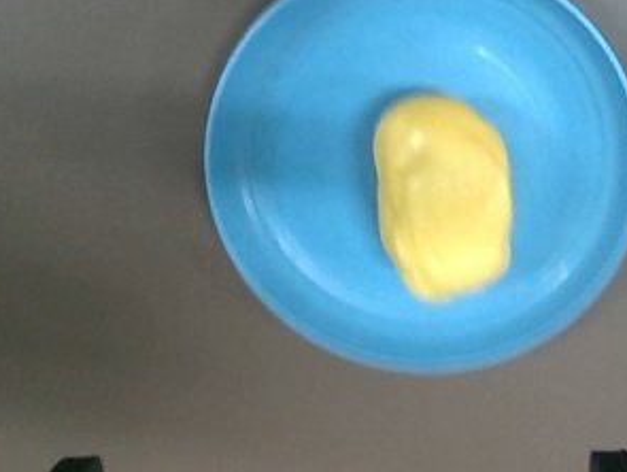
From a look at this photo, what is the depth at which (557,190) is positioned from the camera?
366mm

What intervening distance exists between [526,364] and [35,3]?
0.293m

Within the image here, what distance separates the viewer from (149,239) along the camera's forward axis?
0.422m

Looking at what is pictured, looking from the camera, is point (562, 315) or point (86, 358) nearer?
point (562, 315)

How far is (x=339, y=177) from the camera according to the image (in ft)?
1.267

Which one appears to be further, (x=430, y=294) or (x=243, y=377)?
(x=243, y=377)

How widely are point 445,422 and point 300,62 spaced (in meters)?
0.200

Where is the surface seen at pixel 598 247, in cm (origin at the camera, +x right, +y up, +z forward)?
(13.0, -0.6, 36.7)

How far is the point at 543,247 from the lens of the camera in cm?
37.6

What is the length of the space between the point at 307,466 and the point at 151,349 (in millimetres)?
104

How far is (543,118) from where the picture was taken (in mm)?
357

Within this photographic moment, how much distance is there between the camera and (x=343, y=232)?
1.294ft

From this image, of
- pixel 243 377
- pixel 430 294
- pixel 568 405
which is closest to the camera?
pixel 430 294

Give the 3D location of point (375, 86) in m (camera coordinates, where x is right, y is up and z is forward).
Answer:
(0.028, 0.068, 0.368)

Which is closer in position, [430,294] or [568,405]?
[430,294]

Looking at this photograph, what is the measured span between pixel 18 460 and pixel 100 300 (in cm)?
11.5

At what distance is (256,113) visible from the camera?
375mm

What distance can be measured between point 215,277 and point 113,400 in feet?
0.313

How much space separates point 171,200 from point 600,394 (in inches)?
9.26

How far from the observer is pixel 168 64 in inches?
15.26

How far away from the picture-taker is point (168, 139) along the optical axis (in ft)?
1.315

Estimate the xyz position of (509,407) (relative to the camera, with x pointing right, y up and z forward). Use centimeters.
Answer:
(10.1, -8.7, 42.1)

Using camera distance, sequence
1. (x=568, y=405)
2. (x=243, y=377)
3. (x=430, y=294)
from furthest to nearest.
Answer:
(x=243, y=377) → (x=568, y=405) → (x=430, y=294)
